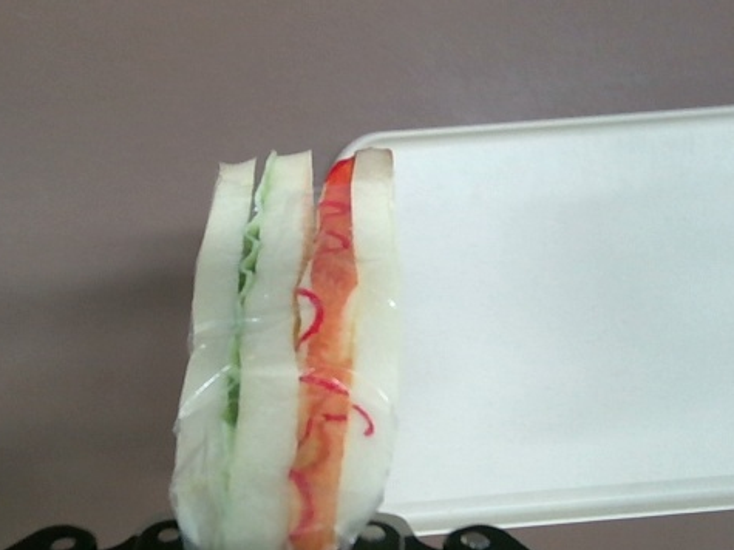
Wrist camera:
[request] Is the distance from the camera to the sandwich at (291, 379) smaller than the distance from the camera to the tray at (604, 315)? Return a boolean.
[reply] true
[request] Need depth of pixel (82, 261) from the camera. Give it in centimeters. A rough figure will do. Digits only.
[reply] 38
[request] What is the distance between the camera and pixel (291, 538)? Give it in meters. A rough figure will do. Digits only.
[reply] 0.11
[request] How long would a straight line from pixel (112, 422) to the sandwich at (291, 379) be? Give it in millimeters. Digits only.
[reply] 317
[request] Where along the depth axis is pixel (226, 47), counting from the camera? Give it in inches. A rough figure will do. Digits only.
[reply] 15
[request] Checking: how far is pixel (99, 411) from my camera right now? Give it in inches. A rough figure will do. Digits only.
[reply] 15
